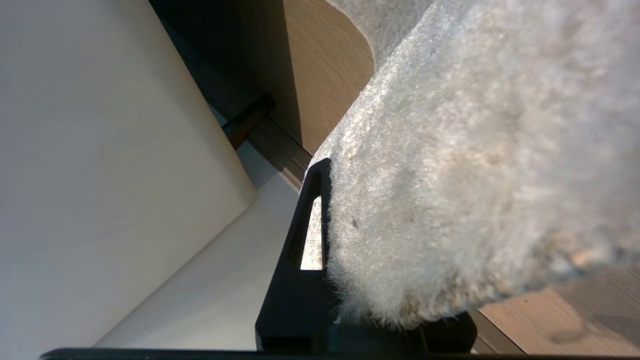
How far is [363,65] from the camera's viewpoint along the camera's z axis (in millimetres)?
333
